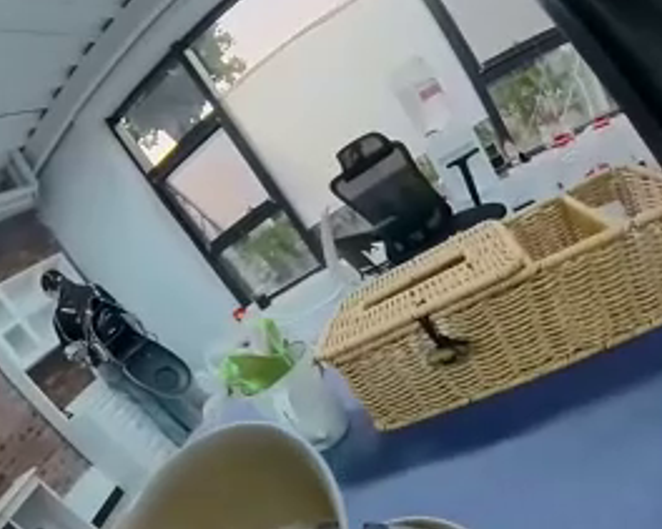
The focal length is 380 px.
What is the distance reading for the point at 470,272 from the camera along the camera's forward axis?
0.886 feet

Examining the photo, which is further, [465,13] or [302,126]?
[302,126]

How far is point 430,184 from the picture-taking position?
7.181 feet

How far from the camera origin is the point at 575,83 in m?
2.383

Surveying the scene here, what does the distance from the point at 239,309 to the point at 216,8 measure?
2505 mm

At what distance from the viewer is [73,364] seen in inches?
110.70

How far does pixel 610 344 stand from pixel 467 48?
285.1 cm

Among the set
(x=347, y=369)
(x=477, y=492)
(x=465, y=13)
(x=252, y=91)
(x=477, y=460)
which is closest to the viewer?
(x=477, y=492)

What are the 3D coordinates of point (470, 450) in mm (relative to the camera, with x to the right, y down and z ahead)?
(102, 133, 241)

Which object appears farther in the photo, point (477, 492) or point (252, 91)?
point (252, 91)

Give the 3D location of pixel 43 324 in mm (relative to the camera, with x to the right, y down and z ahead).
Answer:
(-2353, 391, 2688)

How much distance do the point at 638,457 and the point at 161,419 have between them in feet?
9.510

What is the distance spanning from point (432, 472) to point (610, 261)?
19.8cm

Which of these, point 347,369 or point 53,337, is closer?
point 347,369

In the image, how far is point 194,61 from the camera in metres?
2.944

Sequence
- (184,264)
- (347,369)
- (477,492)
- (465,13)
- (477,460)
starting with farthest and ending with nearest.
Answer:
1. (184,264)
2. (465,13)
3. (347,369)
4. (477,460)
5. (477,492)

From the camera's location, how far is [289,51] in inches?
110.18

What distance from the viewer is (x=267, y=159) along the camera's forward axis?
311.7 centimetres

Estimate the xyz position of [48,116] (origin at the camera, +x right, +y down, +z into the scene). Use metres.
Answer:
(-2.466, -1.400, 2.957)

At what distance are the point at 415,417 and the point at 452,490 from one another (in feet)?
0.284

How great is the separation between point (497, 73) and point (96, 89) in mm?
3162

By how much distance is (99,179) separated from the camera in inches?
129.60

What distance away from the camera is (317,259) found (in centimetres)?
330.3
